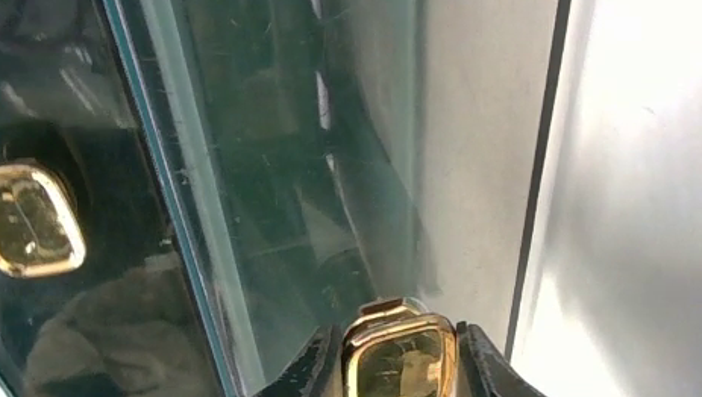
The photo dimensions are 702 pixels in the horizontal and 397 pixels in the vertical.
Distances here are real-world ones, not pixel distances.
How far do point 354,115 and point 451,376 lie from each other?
0.126 metres

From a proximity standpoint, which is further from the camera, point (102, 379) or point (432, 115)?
point (102, 379)

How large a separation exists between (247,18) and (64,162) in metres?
0.069

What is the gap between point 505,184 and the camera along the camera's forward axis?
6.41 inches

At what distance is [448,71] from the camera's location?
18.9 centimetres

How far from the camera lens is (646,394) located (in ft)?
0.380

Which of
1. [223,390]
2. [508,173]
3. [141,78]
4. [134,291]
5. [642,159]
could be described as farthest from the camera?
[223,390]

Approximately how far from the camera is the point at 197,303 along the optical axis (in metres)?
0.242

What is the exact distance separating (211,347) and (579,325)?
159mm

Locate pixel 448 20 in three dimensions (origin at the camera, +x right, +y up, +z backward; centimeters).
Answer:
(2.7, 4.8, -18.2)

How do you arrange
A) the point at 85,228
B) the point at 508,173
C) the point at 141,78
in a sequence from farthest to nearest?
the point at 85,228
the point at 141,78
the point at 508,173

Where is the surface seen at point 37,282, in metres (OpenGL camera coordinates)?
(-0.101, -0.028, -0.220)

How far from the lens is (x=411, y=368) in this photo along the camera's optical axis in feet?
0.451

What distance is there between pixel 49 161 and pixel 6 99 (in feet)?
0.068

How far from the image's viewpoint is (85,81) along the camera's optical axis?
19.1 cm

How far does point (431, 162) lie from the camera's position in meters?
0.221

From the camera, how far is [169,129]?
20.3 cm

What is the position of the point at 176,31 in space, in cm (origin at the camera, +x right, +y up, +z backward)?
(-4.7, 4.5, -18.8)

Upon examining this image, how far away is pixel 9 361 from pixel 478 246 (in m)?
0.171

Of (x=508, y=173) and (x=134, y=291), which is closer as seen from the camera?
(x=508, y=173)

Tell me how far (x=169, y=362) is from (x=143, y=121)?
0.109m

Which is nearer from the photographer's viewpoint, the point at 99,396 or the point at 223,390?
the point at 99,396

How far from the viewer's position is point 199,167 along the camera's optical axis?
0.213 meters
